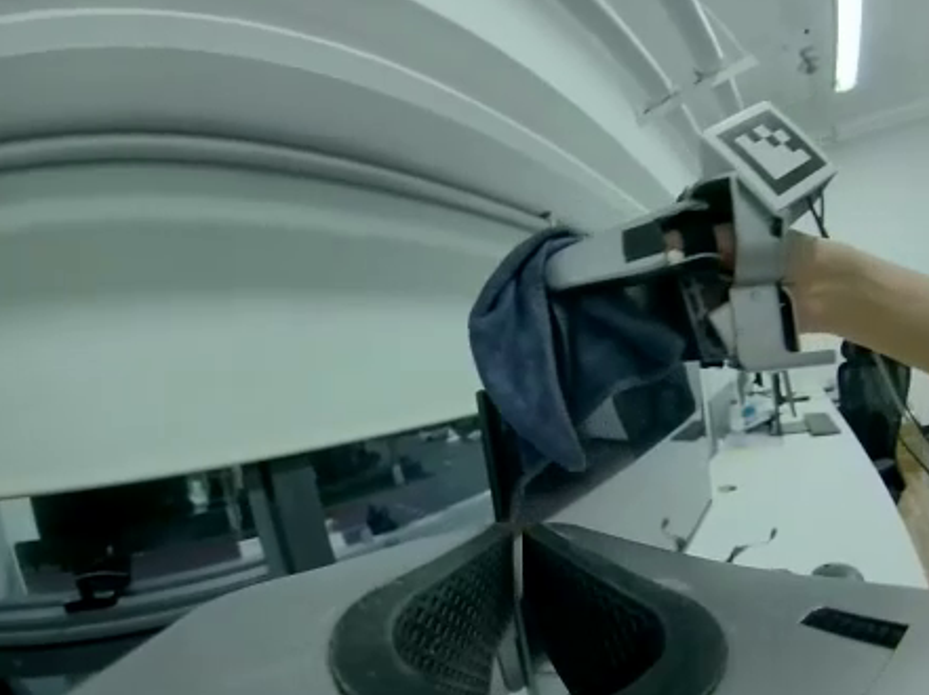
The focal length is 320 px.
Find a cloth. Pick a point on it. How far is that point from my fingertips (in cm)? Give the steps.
Where the fingertips would meet: at (531, 515), depth: about 11.0 cm
Cloth: at (550, 354), depth: about 18.2 cm
Forward = object depth - fingertip depth = 18.2 - 11.0 = 7.2 cm
Right of the fingertips: about 1.5 cm
Down from the fingertips: about -6.2 cm
Distance = sqrt(forward^2 + right^2 + down^2) = sqrt(7.2^2 + 1.5^2 + (-6.2)^2) = 9.6 cm
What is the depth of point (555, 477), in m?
0.27
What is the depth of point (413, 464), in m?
0.71
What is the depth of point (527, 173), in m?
0.83
